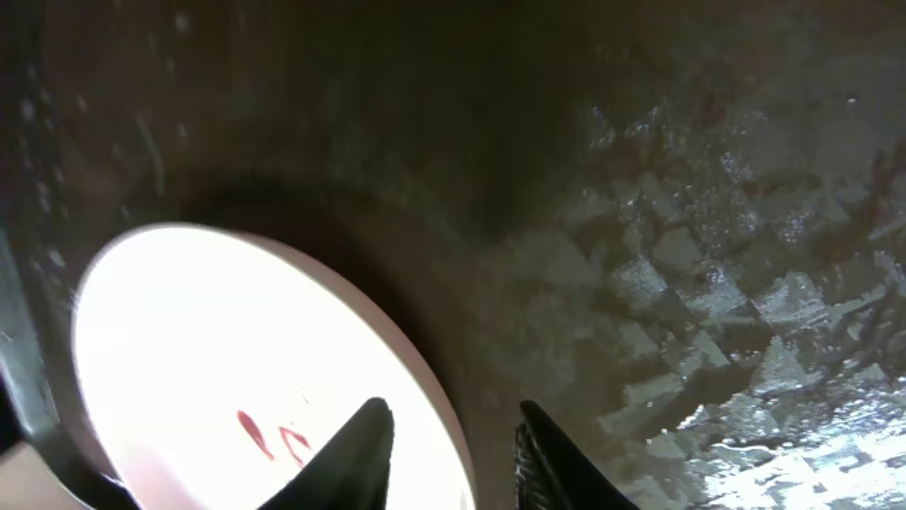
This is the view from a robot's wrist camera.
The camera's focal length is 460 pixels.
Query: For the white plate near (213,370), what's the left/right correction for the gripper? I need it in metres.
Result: left: 0.105
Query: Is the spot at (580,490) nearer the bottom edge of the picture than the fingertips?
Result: yes
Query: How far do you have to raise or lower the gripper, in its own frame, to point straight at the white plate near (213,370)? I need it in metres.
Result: down: 0.061
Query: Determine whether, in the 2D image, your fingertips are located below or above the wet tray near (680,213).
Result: below
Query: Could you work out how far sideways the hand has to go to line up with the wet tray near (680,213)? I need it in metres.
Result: right: 0.056
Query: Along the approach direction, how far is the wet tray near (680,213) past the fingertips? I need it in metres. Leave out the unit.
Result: 0.034
